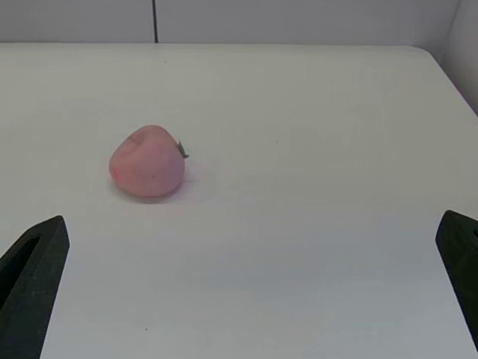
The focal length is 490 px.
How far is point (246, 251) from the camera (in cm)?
36.6
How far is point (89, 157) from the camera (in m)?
0.465
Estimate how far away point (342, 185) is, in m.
0.430
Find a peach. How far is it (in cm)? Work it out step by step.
Position in the image: (147, 165)
Edges: (124, 190), (175, 140)
Apparent size = sqrt((175 - 124)**2 + (190 - 140)**2) = 71 px
Actual size ~ 6.1 cm
Distance = focal length * actual size / apparent size = 490 * 6.1 / 71 = 42.1 cm
